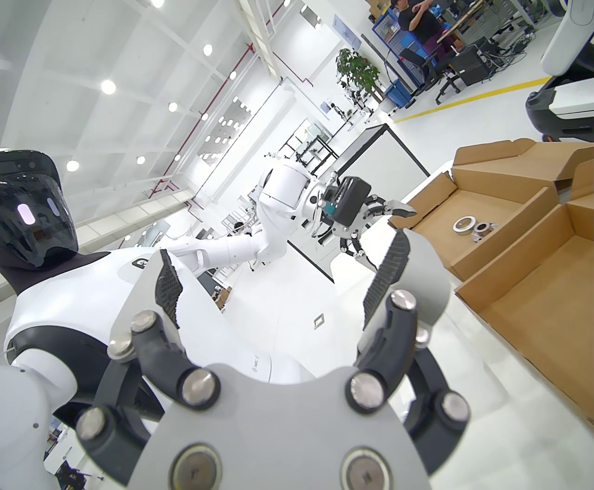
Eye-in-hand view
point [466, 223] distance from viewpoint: 51 centimetres.
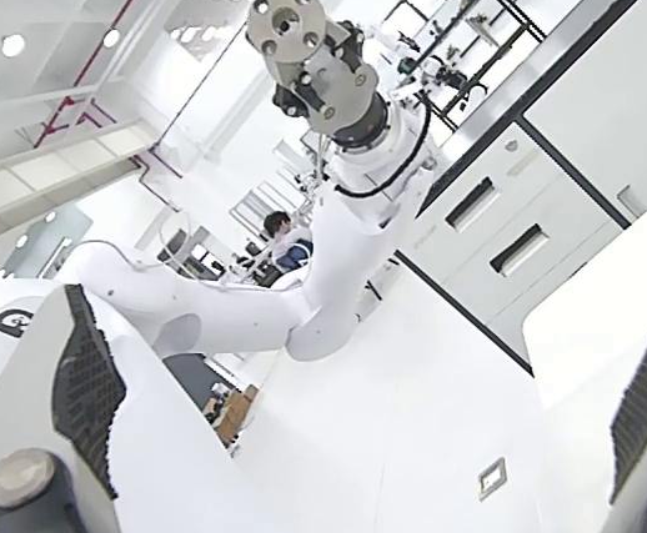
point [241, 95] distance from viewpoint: 566 centimetres.
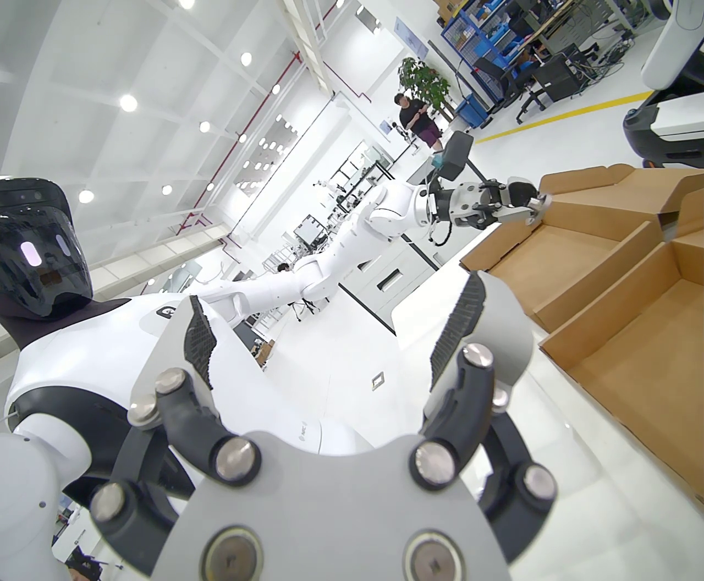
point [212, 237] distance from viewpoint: 575 centimetres.
